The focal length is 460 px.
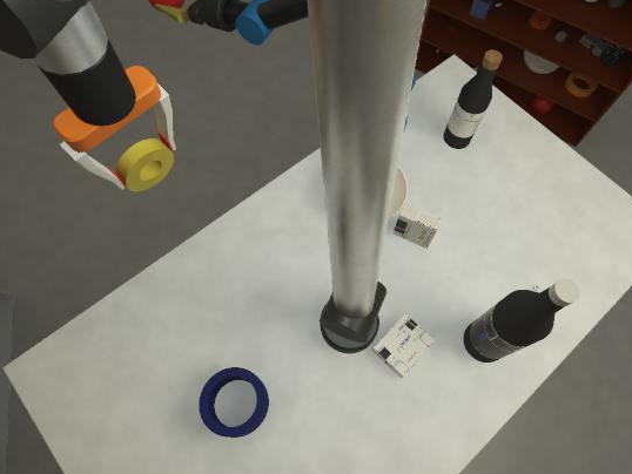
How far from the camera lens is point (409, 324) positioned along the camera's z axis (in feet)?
2.610

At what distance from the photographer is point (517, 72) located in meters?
1.725

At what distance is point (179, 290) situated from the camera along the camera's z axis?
0.852 m

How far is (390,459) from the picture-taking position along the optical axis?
73.2 centimetres

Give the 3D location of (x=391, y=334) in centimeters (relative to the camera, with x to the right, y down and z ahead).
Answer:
(13.3, 17.1, 78.8)

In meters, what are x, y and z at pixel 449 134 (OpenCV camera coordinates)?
(0.284, -0.217, 0.957)

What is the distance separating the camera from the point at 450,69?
107.0 cm

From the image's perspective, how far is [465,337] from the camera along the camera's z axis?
2.612 ft

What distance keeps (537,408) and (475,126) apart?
0.959 metres

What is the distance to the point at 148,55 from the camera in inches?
77.62

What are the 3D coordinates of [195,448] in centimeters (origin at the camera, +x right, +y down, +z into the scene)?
(-19.2, 34.1, 74.3)

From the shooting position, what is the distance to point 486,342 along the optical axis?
71.0cm

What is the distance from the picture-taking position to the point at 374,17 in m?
0.208
